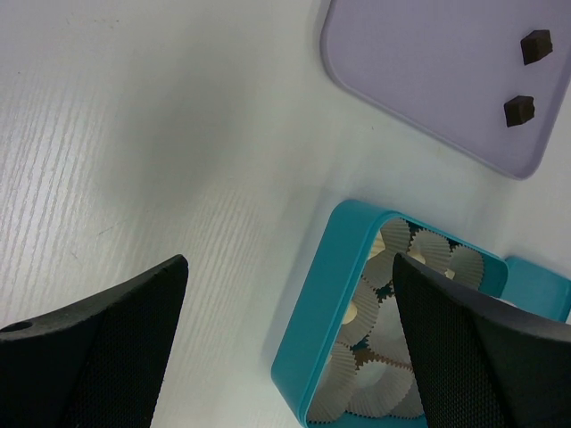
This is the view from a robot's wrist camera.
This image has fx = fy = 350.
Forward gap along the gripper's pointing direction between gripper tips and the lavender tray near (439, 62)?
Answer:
About 23.0 centimeters.
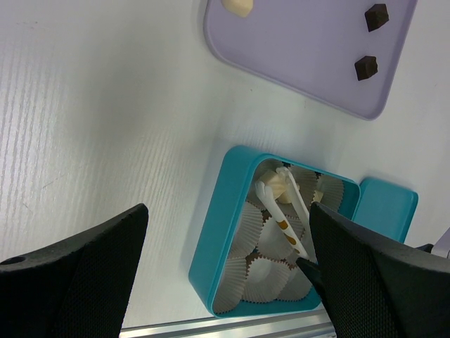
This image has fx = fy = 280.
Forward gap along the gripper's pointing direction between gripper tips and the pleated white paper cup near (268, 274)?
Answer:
About 4.1 centimeters.
